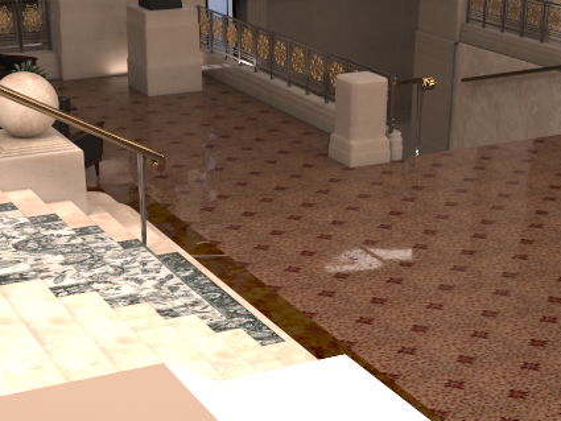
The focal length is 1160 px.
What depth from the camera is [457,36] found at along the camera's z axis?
17637mm

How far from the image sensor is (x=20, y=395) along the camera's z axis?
187 inches

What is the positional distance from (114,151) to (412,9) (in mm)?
14968

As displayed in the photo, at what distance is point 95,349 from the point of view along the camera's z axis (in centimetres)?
550

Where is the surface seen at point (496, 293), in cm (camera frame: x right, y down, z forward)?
(155, 60, 837)

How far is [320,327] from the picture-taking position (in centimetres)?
779

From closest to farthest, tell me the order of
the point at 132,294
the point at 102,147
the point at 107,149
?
1. the point at 132,294
2. the point at 102,147
3. the point at 107,149

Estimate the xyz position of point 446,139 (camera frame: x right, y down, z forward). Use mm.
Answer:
(2521, -1051, 18044)

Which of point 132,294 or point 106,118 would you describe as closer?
point 132,294

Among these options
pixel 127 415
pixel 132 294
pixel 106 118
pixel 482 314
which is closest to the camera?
pixel 127 415

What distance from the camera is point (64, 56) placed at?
15.0 m

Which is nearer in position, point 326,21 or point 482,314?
point 482,314

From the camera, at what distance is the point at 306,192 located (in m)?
10.7

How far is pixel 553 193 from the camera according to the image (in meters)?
10.6

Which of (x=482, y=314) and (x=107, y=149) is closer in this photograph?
(x=482, y=314)

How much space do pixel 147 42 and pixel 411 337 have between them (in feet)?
24.4

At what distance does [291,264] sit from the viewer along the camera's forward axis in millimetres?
8920

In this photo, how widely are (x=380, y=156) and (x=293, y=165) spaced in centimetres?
85

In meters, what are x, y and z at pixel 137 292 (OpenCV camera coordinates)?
(-0.88, 0.50, 7.19)

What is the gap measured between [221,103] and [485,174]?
3.90 m

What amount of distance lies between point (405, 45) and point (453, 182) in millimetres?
15391

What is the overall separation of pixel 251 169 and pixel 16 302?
5.48 metres

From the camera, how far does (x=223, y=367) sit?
6.18 m
